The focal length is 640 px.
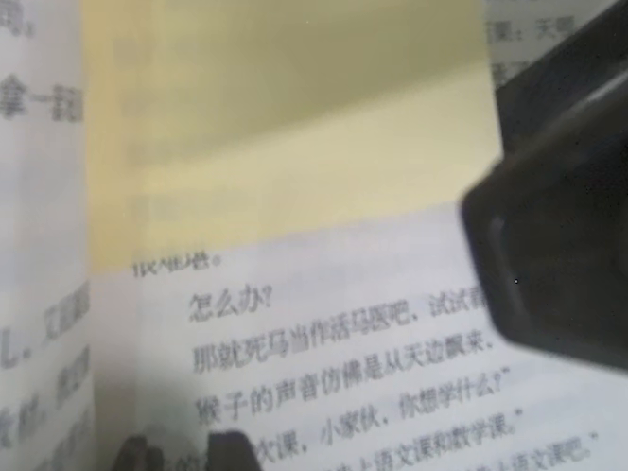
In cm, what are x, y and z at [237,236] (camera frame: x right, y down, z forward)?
(-1.3, 0.0, 10.4)

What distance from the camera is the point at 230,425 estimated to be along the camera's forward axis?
0.108 m

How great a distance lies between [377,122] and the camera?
114 millimetres

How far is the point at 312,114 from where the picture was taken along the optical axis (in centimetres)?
10.8

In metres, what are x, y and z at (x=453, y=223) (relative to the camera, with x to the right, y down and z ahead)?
(0.024, -0.003, 0.124)

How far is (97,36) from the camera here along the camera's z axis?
0.297 feet

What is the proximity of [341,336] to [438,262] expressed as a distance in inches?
0.88

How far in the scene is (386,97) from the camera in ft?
0.374

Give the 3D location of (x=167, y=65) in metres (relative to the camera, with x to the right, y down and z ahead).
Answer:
(-0.023, -0.025, 0.096)

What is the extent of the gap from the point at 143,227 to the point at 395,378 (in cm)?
5.3

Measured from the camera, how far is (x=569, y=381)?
152 mm

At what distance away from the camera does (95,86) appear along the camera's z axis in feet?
0.300

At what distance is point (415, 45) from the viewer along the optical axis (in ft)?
0.380

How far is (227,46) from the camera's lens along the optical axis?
0.099m
